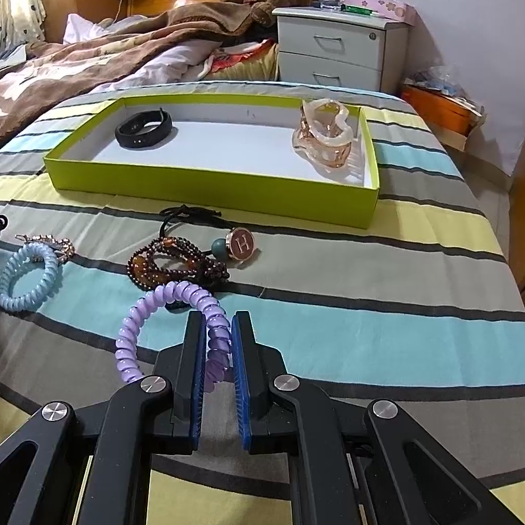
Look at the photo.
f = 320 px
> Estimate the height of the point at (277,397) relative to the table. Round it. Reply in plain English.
Relative to the table, the height of the point at (277,397) is 0.06m.
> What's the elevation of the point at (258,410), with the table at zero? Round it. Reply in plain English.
Relative to the table, the height of the point at (258,410) is 0.06m.
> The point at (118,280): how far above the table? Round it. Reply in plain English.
Relative to the table, the height of the point at (118,280) is 0.00m.
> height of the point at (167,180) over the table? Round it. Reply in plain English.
The point at (167,180) is 0.02m above the table.
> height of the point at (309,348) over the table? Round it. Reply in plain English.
The point at (309,348) is 0.00m above the table.
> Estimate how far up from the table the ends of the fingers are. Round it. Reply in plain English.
The tool tip's height over the table is 0.03m.
